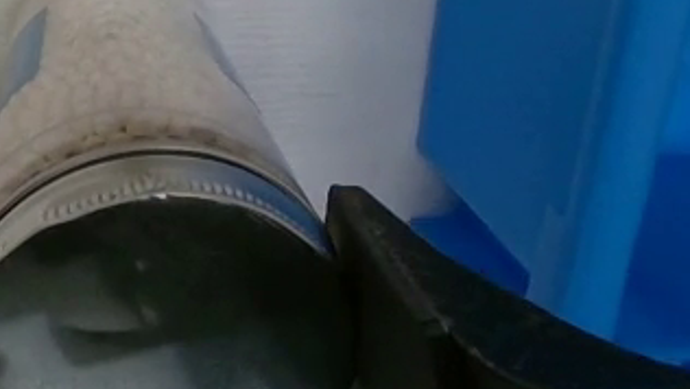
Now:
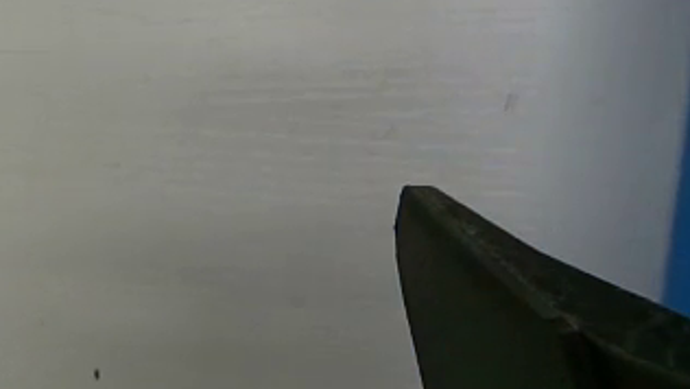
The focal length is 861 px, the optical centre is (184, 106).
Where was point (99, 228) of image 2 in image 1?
out of view
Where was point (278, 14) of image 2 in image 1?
hidden
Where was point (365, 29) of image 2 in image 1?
hidden
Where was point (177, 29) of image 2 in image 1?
out of view
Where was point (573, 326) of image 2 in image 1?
on the gripper
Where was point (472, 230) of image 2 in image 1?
on the gripper
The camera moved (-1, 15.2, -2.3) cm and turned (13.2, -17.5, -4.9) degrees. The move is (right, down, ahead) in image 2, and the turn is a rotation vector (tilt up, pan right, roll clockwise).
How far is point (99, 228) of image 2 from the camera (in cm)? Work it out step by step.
Same point in image 1: out of view, so can't triangulate
Depth ~ 31.4 cm
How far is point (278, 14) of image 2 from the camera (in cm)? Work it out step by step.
Same point in image 1: hidden, so can't triangulate
Depth ~ 29.3 cm
